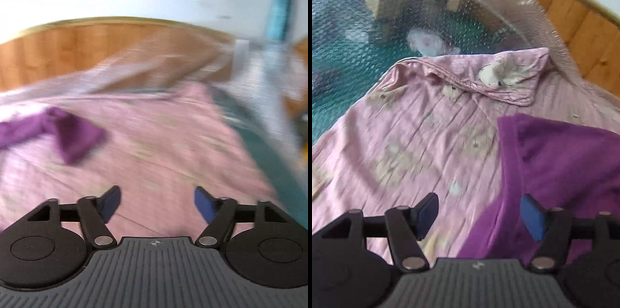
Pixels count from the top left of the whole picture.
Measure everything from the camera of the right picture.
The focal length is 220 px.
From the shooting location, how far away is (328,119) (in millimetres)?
285

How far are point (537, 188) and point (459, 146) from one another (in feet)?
0.418

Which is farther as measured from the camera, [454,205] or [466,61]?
[466,61]

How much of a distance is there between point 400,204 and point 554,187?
0.711 ft

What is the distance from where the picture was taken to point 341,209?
218 millimetres

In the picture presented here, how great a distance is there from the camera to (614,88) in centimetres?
47.5

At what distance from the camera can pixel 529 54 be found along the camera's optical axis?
1.367ft

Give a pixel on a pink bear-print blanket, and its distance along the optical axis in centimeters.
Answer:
(419,137), 30.4 centimeters

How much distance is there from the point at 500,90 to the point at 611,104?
1.134ft

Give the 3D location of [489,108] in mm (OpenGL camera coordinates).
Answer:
(40, 79, -372)

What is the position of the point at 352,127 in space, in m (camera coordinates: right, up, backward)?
(-0.163, 0.037, -0.279)

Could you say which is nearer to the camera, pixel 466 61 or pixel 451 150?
pixel 451 150

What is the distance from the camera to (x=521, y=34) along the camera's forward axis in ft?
1.442

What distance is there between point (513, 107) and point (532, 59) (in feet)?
0.423

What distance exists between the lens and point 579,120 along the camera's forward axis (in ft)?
1.407

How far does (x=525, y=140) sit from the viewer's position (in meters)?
0.342

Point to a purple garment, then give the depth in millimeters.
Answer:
(580, 160), 338 millimeters

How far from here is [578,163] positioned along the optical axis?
0.334 metres
